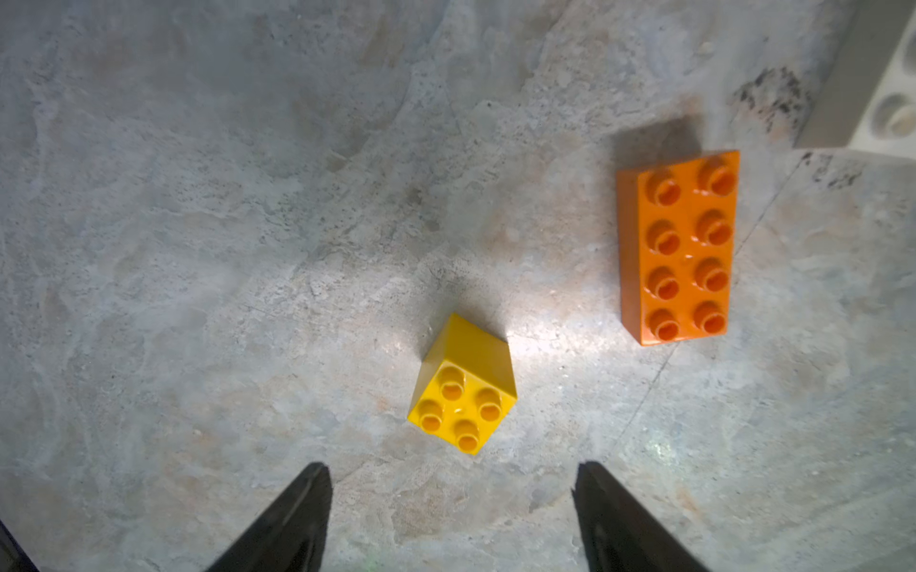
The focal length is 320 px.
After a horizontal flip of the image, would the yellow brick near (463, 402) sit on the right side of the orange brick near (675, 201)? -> Yes
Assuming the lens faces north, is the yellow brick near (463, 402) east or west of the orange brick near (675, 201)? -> West
